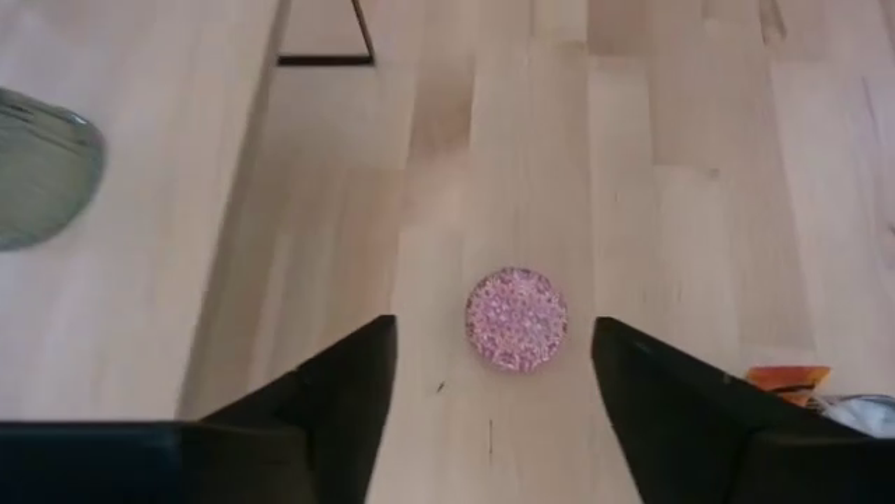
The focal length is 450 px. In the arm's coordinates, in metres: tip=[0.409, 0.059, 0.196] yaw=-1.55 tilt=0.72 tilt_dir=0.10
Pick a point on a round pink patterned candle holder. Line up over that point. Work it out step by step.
Round pink patterned candle holder: pixel (518, 314)
Spot straight below the gripper: (490, 396)
Gap right in the picture ≈ 0.020 m
Gap up in the picture ≈ 0.054 m
Picture right, in the arm's axes = (cos(yaw), sin(yaw)) = (cos(-1.55), sin(-1.55)) = (0.021, -1.000)
Picture up, in the arm's axes = (-sin(yaw), cos(yaw)) = (1.000, 0.021)
Move = gap right × picture right + gap up × picture up = 0.020 × (0.021, -1.000) + 0.054 × (1.000, 0.021) = (0.054, -0.019) m
New position = tip + move = (0.409, 0.059) + (0.054, -0.019) = (0.463, 0.040) m
Length of the move = √(0.054² + (-0.019)²) = 0.057 m
Lined up before the move (within 0.02 m)? 0.057 ≥ 0.02, so no
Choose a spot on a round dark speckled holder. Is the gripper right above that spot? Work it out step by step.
Round dark speckled holder: pixel (51, 142)
Spot straight below the gripper: (490, 396)
Gap right in the picture ≈ -0.182 m
Gap up in the picture ≈ 0.092 m
Picture right, in the arm's axes = (cos(yaw), sin(yaw)) = (cos(-1.55), sin(-1.55)) = (0.021, -1.000)
Picture up, in the arm's axes = (-sin(yaw), cos(yaw)) = (1.000, 0.021)
Move = gap right × picture right + gap up × picture up = -0.182 × (0.021, -1.000) + 0.092 × (1.000, 0.021) = (0.088, 0.184) m
New position = tip + move = (0.409, 0.059) + (0.088, 0.184) = (0.497, 0.243) m
Length of the move = √(0.088² + 0.184²) = 0.204 m
Lined up (within 0.02 m)? 0.204 ≥ 0.02, so no
